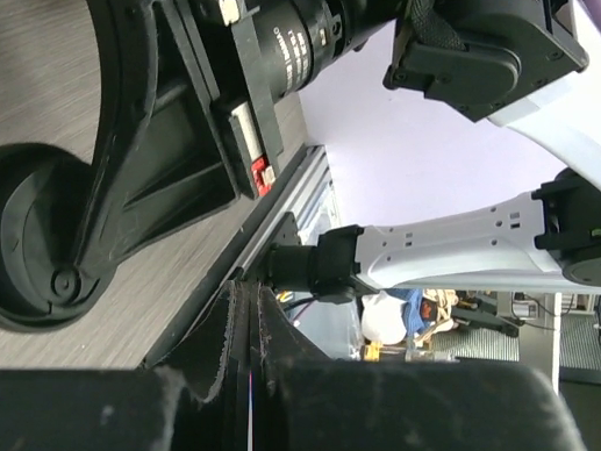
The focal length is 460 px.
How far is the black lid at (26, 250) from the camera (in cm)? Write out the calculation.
Real size ≈ 8.2 cm
Opposite edges: (1, 146), (45, 330)
Size in the image = √((45 - 1)² + (330 - 146)²) = 189 px
Distance = focal length × real size / size in the image = 460 × 8.2 / 189 = 20.0 cm
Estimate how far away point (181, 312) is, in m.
0.46
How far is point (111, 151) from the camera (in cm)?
19.0
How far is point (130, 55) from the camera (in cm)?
16.9
